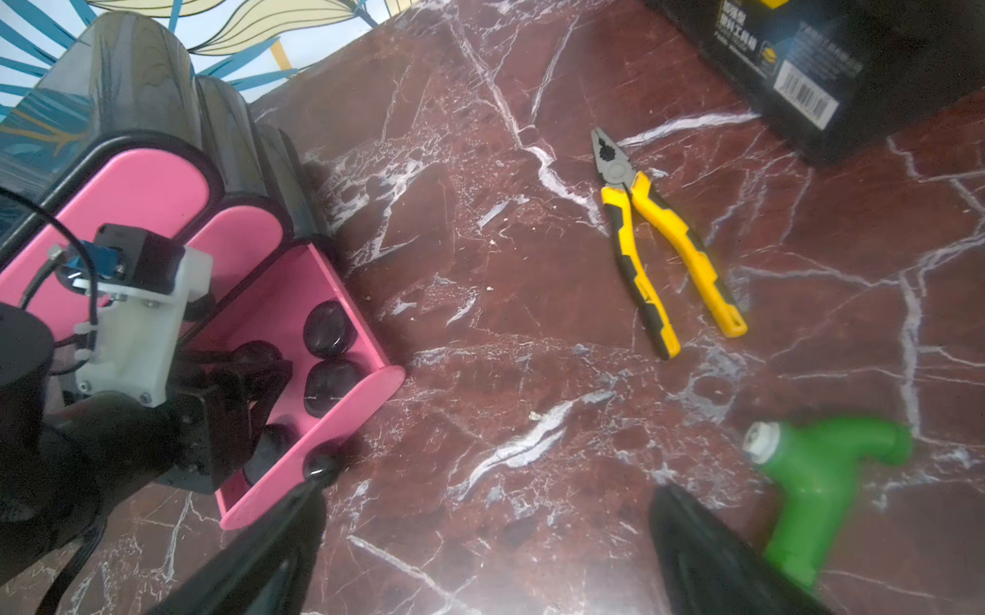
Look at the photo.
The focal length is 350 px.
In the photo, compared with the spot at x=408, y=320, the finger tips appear lower.
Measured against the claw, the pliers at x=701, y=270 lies right.
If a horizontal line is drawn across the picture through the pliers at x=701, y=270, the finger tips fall below it.
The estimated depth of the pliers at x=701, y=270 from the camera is 22 cm.
